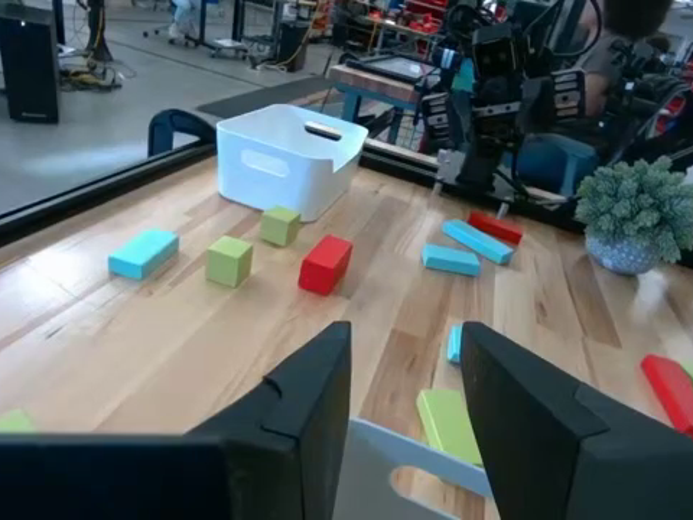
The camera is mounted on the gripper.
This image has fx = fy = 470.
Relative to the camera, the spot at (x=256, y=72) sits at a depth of 480.2 centimeters.
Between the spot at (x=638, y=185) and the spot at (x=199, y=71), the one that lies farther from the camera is the spot at (x=199, y=71).
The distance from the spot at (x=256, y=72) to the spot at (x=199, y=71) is 58.0 centimeters.
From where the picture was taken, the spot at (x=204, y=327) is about 34.6 centimeters away.
